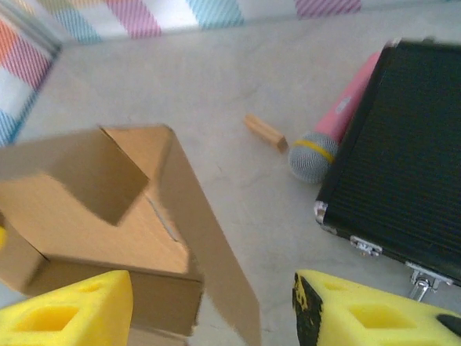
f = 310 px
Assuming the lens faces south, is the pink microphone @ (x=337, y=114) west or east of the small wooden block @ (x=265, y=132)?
west
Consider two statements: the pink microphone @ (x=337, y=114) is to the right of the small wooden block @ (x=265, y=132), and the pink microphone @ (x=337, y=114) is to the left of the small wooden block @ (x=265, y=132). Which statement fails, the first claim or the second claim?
the second claim
